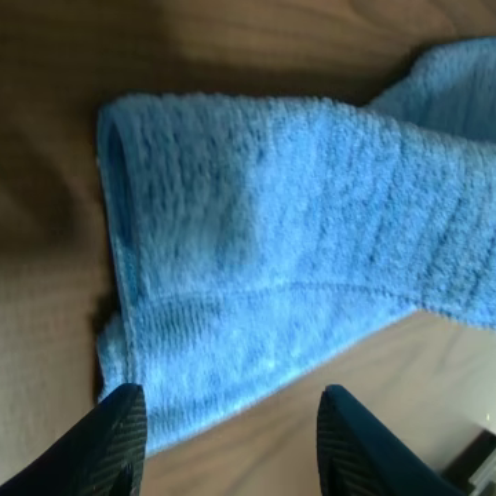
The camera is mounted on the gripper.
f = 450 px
Up or down, in the image from the gripper's camera, to point the fingers at the blue cloth at 314,215?
1. up
2. down
=> 1
Teleop check — nudging the hand 10 cm forward, would it still be short of the blue cloth at 314,215?
1. Yes
2. No
=> 2
State the lateral offset of the blue cloth at 314,215 with respect to the gripper tips.
1. left: 2.9 cm
2. right: 2.9 cm
=> 2
